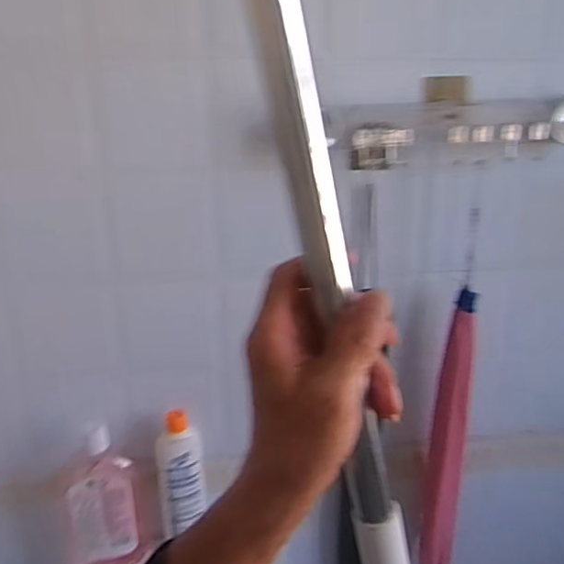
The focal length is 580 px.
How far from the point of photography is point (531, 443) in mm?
964

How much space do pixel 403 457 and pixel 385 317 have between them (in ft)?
2.268

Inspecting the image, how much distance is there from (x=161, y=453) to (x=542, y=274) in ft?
2.126

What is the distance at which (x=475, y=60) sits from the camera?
0.832 meters

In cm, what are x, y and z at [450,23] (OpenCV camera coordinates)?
(24.5, -37.4, 82.1)

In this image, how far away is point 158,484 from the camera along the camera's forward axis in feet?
2.944

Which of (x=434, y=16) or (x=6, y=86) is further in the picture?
(x=434, y=16)

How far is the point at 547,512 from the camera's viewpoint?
1004 mm

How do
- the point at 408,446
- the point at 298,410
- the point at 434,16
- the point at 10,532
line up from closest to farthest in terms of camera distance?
the point at 298,410 < the point at 434,16 < the point at 408,446 < the point at 10,532

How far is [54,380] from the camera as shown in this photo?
860mm

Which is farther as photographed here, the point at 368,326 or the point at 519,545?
the point at 519,545

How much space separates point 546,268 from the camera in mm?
888

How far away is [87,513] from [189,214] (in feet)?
1.552

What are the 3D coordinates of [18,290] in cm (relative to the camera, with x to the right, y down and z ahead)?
(-36.5, 1.1, 81.3)

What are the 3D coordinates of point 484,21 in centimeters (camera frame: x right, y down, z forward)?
(28.8, -37.0, 80.5)

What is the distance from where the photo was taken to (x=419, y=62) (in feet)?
2.808

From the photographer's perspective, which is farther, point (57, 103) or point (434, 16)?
point (434, 16)

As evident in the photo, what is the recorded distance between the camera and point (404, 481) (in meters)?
0.933

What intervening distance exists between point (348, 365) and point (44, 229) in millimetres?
612

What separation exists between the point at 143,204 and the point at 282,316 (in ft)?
1.685

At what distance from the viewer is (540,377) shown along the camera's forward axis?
92.8cm

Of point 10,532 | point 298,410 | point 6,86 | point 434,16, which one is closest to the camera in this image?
point 298,410

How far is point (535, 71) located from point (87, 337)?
0.740 m
